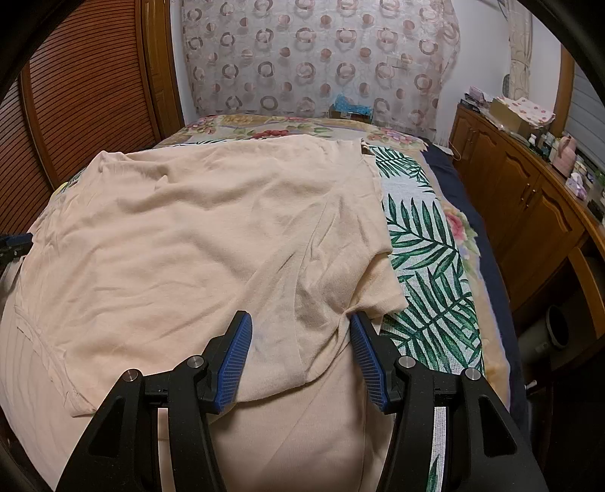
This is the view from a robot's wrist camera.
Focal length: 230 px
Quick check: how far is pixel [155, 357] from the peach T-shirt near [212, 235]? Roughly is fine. 11 centimetres
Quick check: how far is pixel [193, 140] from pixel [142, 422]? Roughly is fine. 124 centimetres
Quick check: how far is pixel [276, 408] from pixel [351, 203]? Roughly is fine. 16 centimetres
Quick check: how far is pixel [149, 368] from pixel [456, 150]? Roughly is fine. 213 centimetres
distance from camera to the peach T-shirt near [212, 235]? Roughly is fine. 19 centimetres
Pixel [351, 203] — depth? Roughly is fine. 19 centimetres
